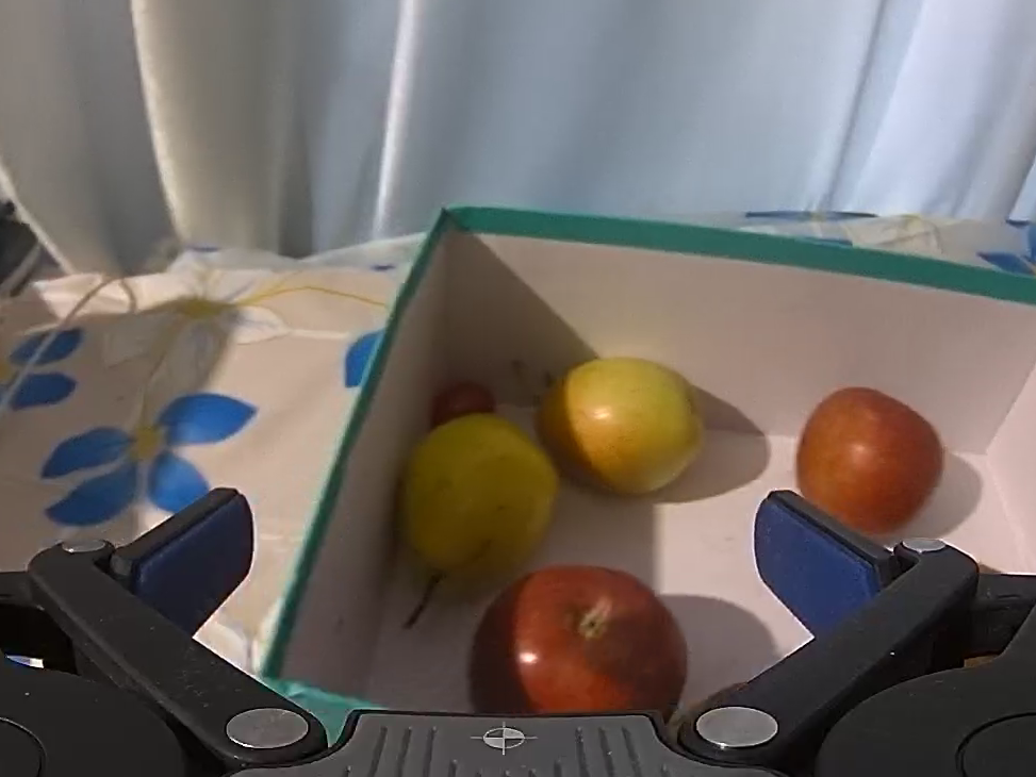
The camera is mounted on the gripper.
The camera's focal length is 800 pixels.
To reach the smooth yellow pear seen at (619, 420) in this image, which way should the dark red apple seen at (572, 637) go vertically?
=> up
Is the smooth yellow pear less wide than 3 in? Yes or no?
=> yes
